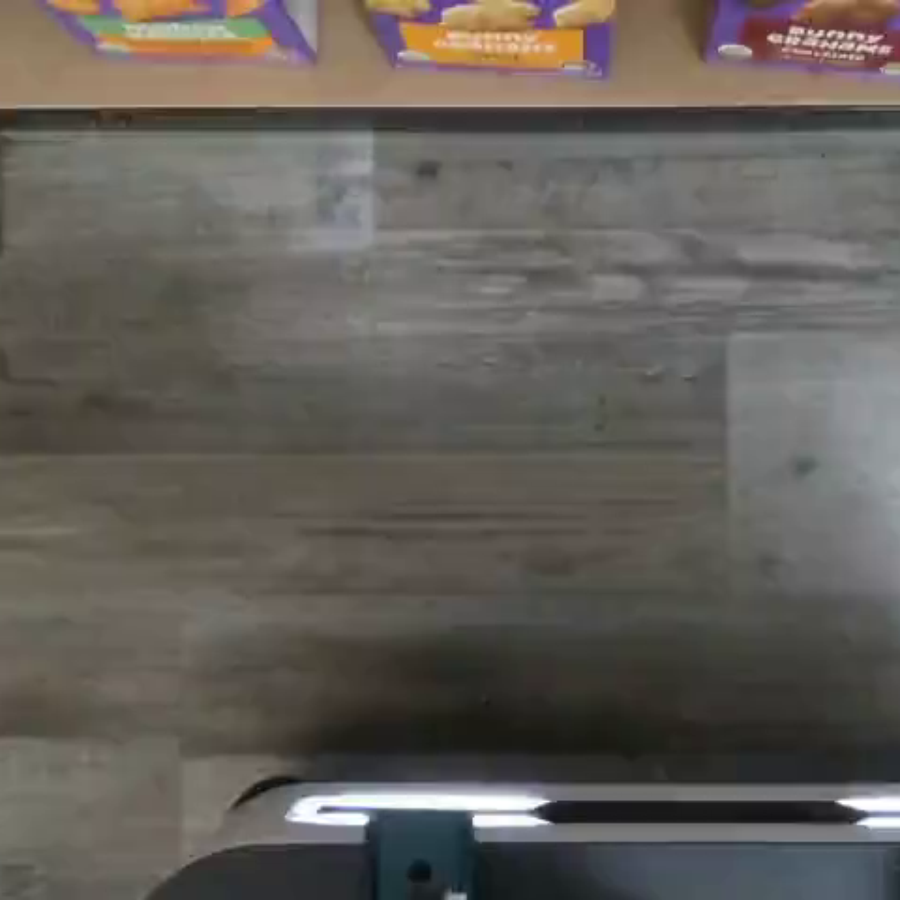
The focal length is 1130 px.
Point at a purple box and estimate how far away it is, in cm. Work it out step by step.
Pixel: (516, 36)
Endpoints: (377, 39), (610, 39)
Size in pixels = 610 - 377 = 233 px
Real size: about 13.7 cm
Distance = focal length * real size / size in pixels = 1130 * 13.7 / 233 = 66.4 cm
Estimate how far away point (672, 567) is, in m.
0.793
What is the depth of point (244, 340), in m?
0.798
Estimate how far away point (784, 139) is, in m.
0.788
